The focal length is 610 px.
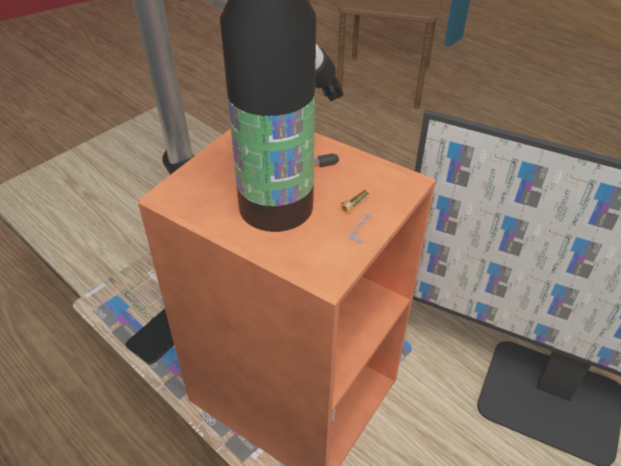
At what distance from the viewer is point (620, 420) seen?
101.9 centimetres

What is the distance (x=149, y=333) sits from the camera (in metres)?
1.132

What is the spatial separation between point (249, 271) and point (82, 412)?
1365 millimetres

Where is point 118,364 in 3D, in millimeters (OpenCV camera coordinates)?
(-605, 415, 1909)

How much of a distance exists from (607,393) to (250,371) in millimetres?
634

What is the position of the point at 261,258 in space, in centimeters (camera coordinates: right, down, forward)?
(-5.3, 2.7, 66.0)

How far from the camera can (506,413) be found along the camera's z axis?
102.4cm

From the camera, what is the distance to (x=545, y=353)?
3.679 feet

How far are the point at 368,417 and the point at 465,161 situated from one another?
0.462m

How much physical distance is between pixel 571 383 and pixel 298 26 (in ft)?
2.541

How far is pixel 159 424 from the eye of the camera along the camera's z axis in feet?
5.799

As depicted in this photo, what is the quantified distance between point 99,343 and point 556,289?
59.98 inches

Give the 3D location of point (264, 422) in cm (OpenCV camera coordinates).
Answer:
(-6.8, 28.0, 90.6)

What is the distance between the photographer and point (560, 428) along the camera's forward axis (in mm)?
1007

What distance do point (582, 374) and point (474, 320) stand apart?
0.186m

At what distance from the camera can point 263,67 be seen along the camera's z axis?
1.784ft

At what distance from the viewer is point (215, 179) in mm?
753

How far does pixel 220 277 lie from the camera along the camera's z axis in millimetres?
717
